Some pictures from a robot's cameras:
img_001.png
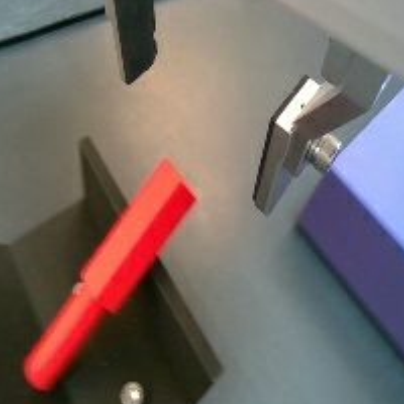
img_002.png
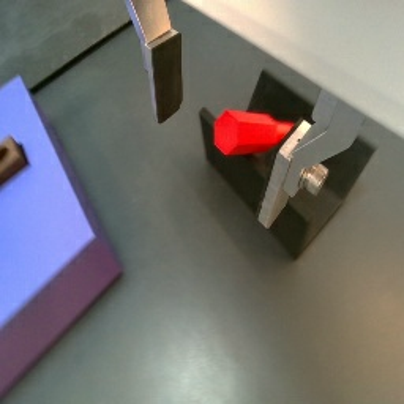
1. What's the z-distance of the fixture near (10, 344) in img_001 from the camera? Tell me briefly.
The depth of the fixture near (10, 344) in img_001 is 14.4cm.
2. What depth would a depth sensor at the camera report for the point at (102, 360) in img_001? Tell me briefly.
The point at (102, 360) in img_001 sits 16.7cm from the camera.
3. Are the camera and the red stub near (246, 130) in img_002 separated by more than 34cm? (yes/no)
No.
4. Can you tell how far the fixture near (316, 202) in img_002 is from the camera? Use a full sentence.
Seen from the camera, the fixture near (316, 202) in img_002 lies at a depth of 21.3cm.
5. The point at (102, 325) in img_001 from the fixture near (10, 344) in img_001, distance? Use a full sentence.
The 3D distance between the point at (102, 325) in img_001 and the fixture near (10, 344) in img_001 comes to 4.6cm.
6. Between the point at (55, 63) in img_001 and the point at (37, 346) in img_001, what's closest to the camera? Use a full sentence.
Between the point at (37, 346) in img_001 and the point at (55, 63) in img_001, the nearer to the camera turns out to be the point at (37, 346) in img_001.
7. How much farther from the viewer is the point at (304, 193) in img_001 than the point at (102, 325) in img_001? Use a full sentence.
Along the optical axis, the point at (304, 193) in img_001 lies beyond the point at (102, 325) in img_001 by 8.8cm.
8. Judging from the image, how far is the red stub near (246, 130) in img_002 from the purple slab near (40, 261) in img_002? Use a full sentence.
Between the red stub near (246, 130) in img_002 and the purple slab near (40, 261) in img_002, the distance is 16.3cm.
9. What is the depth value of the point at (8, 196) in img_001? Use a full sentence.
The range from the camera to the point at (8, 196) in img_001 is 20.2cm.
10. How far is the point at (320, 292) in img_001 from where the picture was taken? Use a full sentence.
The point at (320, 292) in img_001 is at a depth of 22.5cm.
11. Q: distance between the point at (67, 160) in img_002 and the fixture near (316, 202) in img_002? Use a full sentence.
The direct distance between the point at (67, 160) in img_002 and the fixture near (316, 202) in img_002 works out to 26.4cm.
